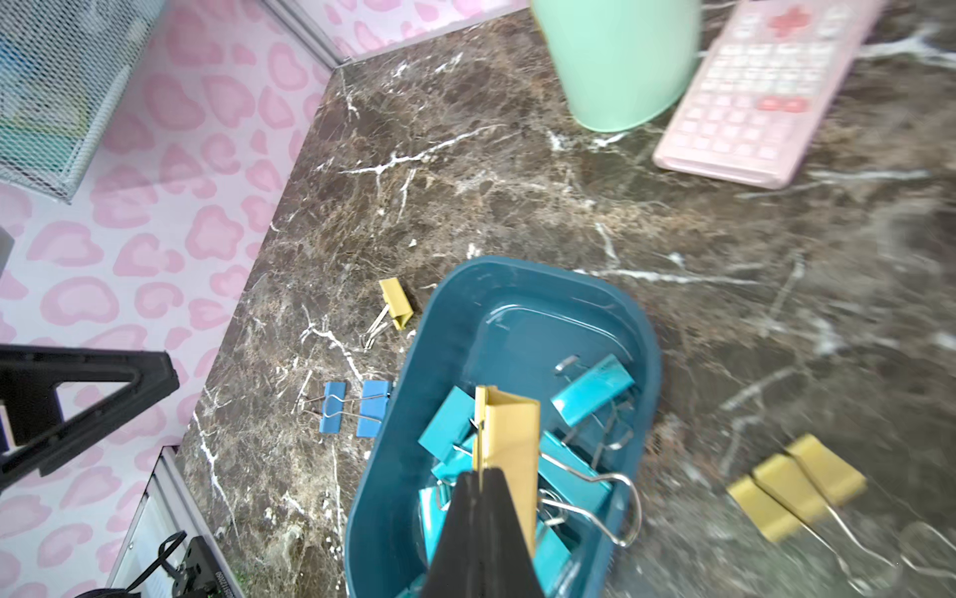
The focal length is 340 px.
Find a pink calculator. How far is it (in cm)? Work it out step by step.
Location: (778, 61)
Opposite edges: (709, 49), (824, 111)
Span in pixels = √((824 − 709)² + (111 − 49)²) = 131 px
True span ≈ 8.8 cm
Distance = focal length × true span ÷ span in pixels = 340 × 8.8 ÷ 131 = 22.8 cm
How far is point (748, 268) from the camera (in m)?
0.214
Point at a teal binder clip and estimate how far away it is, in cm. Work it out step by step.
Location: (605, 380)
Opposite edges: (559, 413), (623, 367)
Span in pixels = √((623 − 559)² + (413 − 367)²) = 79 px
True span ≈ 5.0 cm
Distance = focal length × true span ÷ span in pixels = 340 × 5.0 ÷ 79 = 21.5 cm
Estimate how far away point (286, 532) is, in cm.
36.9
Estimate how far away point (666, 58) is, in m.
0.238
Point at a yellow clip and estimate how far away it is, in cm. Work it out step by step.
Location: (400, 308)
Opposite edges: (386, 279), (406, 323)
Span in pixels = √((406 − 386)² + (323 − 279)²) = 48 px
True span ≈ 5.2 cm
Distance = focal length × true span ÷ span in pixels = 340 × 5.2 ÷ 48 = 36.8 cm
